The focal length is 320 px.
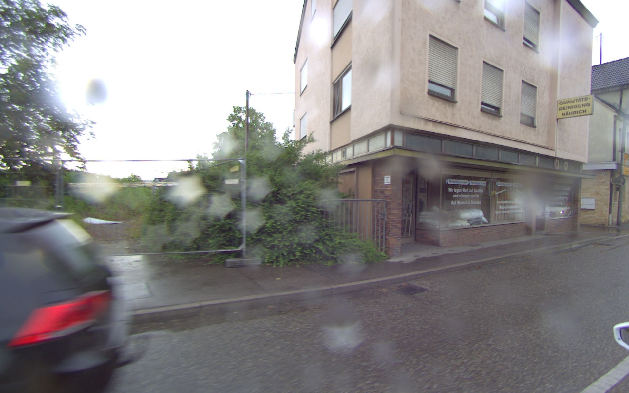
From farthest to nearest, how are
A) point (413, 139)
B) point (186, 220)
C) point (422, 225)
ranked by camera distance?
point (422, 225) > point (413, 139) > point (186, 220)

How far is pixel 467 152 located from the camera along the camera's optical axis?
31.4 ft

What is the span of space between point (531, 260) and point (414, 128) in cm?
425

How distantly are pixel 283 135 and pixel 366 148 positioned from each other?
2316 millimetres

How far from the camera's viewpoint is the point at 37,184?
13.0m

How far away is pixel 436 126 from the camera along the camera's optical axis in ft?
27.6

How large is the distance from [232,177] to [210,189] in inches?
30.6

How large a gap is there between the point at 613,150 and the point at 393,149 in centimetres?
2057

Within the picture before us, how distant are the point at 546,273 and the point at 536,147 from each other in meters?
7.45

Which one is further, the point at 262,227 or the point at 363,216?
the point at 363,216

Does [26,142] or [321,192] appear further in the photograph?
[26,142]

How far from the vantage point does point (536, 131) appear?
41.7ft

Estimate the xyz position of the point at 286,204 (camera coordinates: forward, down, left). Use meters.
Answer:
(7.09, 0.12, 0.68)

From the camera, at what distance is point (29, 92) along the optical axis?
9851 mm

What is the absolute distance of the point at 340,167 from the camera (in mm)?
10708

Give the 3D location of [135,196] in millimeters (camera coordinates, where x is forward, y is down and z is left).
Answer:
(25137, -164, 14176)

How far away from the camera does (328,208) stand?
7369mm

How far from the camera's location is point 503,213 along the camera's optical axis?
13176mm

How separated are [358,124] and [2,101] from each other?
10038 millimetres

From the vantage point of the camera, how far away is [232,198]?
708cm

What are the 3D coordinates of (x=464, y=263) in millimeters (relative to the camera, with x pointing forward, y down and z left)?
(7301, 1409, -3329)

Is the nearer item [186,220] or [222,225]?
[222,225]

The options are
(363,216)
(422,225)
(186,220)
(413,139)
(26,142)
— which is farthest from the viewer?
(26,142)
